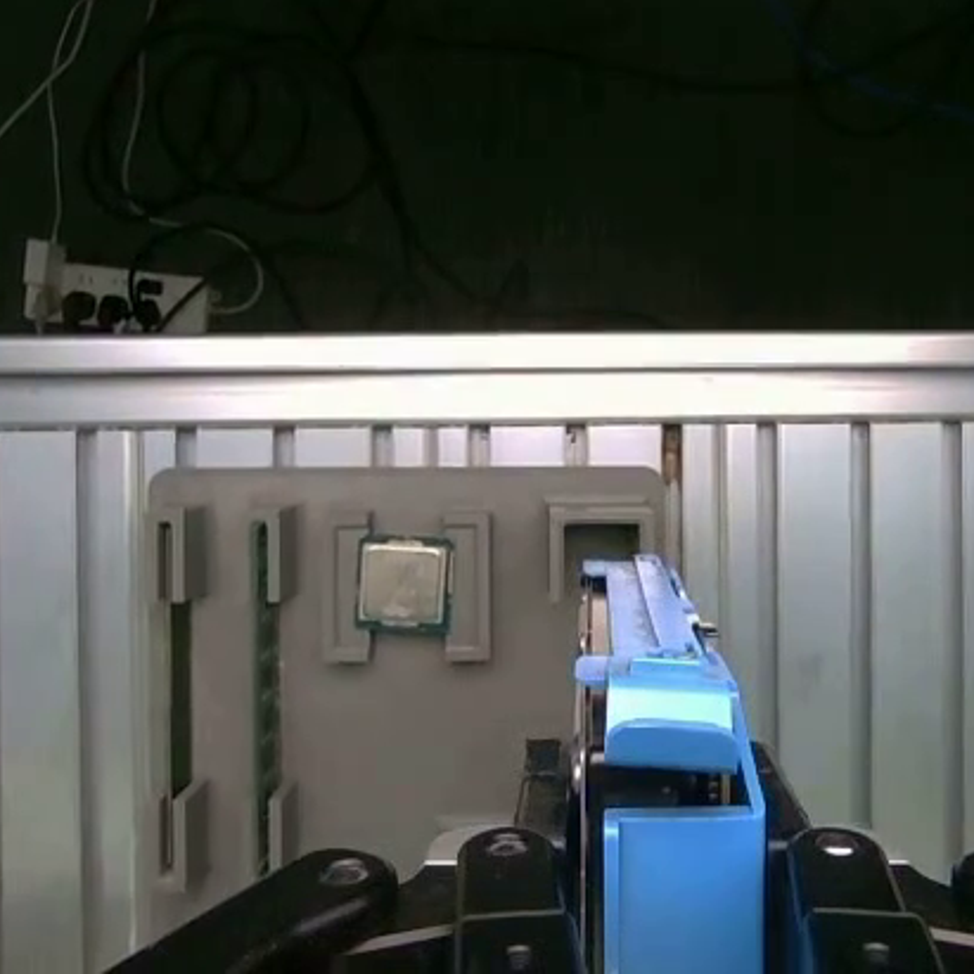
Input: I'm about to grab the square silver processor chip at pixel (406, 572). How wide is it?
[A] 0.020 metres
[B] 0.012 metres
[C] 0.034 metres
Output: [C] 0.034 metres
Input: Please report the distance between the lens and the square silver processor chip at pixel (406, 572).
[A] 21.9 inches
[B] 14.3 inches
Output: [B] 14.3 inches
